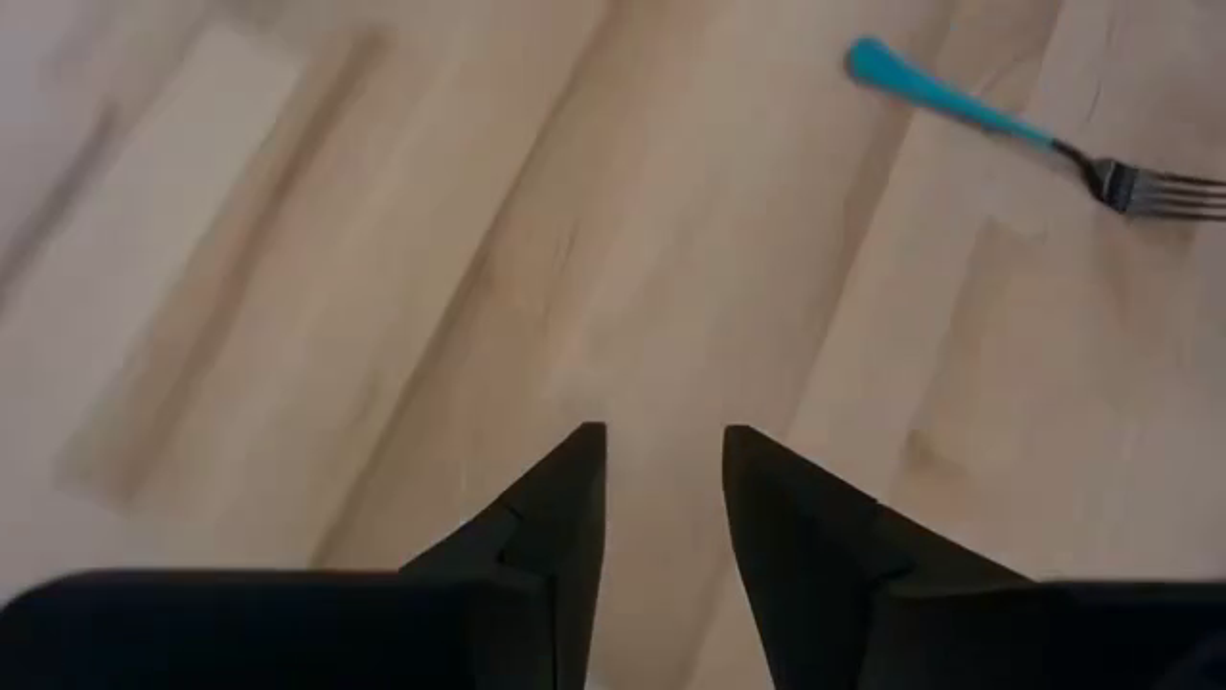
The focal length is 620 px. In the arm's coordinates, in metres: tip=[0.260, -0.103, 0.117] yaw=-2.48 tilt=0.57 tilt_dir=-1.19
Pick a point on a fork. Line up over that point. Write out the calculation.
Fork: at (1142, 192)
Where the gripper would land: (588, 468)
Error right in the image ≈ 0.245 m
Error up in the image ≈ 0.120 m
Image right, in the arm's axes = (cos(yaw), sin(yaw)) = (cos(-2.48), sin(-2.48)) = (-0.789, -0.614)
Image up, in the arm's axes = (-sin(yaw), cos(yaw)) = (0.614, -0.789)
Move = error right × image right + error up × image up = 0.245 × (-0.789, -0.614) + 0.120 × (0.614, -0.789) = (-0.120, -0.245) m
New position = tip + move = (0.260, -0.103) + (-0.120, -0.245) = (0.140, -0.348) m
Distance to move = √((-0.120)² + (-0.245)²) = 0.273 m
Lined up before moving (within 0.02 m)? 0.273 ≥ 0.02, so no
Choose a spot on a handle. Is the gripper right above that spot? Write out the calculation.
Handle: at (878, 68)
Where the gripper would land: (588, 468)
Error right in the image ≈ 0.124 m
Error up in the image ≈ 0.171 m
Image right, in the arm's axes = (cos(yaw), sin(yaw)) = (cos(-2.48), sin(-2.48)) = (-0.789, -0.614)
Image up, in the arm's axes = (-sin(yaw), cos(yaw)) = (0.614, -0.789)
Move = error right × image right + error up × image up = 0.124 × (-0.789, -0.614) + 0.171 × (0.614, -0.789) = (0.007, -0.211) m
New position = tip + move = (0.260, -0.103) + (0.007, -0.211) = (0.267, -0.314) m
Distance to move = √(0.007² + (-0.211)²) = 0.211 m
Lined up (within 0.02 m)? 0.211 ≥ 0.02, so no
